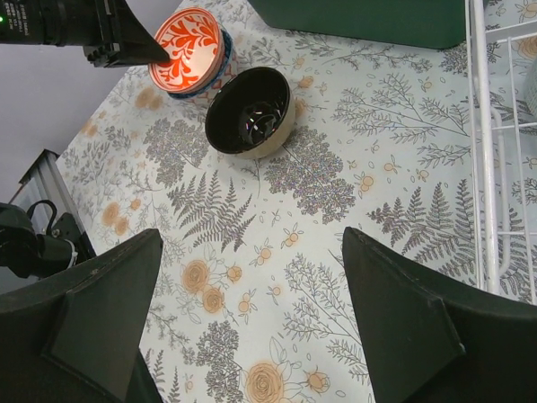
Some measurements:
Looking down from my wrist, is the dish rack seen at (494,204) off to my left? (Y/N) N.
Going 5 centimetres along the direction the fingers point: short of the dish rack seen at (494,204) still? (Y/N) N.
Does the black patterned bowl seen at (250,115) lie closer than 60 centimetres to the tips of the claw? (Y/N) Y.
